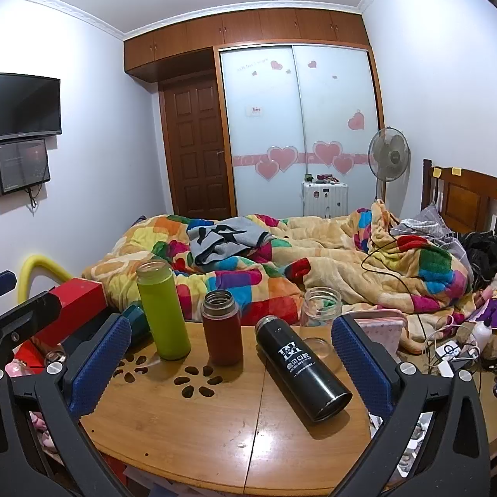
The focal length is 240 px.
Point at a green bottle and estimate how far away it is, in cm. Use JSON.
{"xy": [155, 277], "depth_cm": 35.1}
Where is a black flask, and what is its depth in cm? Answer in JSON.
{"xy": [321, 394], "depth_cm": 24.5}
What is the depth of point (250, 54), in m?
1.727
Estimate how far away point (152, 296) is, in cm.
35.6
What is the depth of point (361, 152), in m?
1.892
